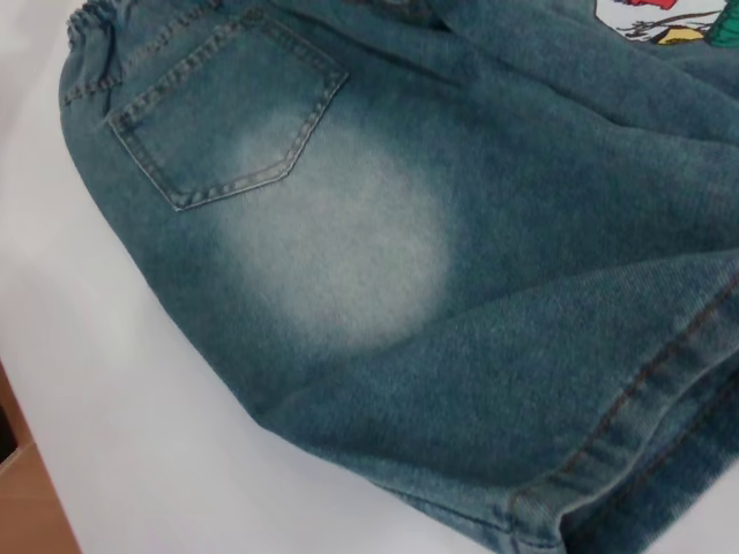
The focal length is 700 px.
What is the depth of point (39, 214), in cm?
44.5
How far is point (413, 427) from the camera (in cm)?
26.1
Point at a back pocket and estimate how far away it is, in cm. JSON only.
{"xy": [222, 127], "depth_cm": 40.2}
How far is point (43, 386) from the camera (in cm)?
37.6
